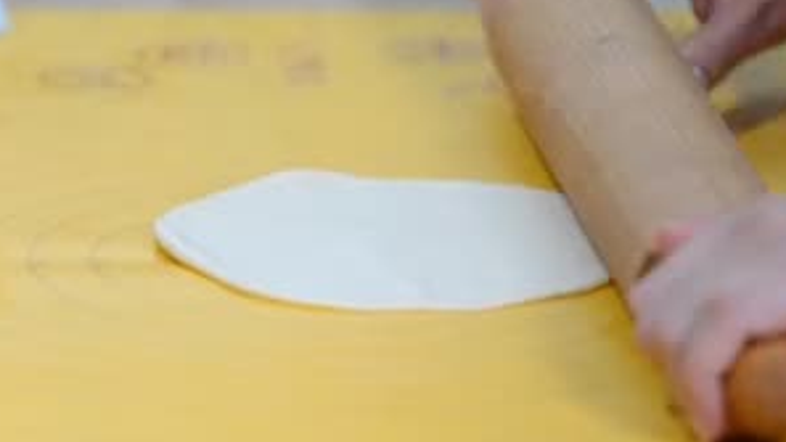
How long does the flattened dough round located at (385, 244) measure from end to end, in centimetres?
13.8 centimetres.

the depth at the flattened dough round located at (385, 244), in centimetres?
Depth: 111.6 centimetres.

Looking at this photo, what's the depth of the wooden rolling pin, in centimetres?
The wooden rolling pin sits about 107.0 centimetres away.

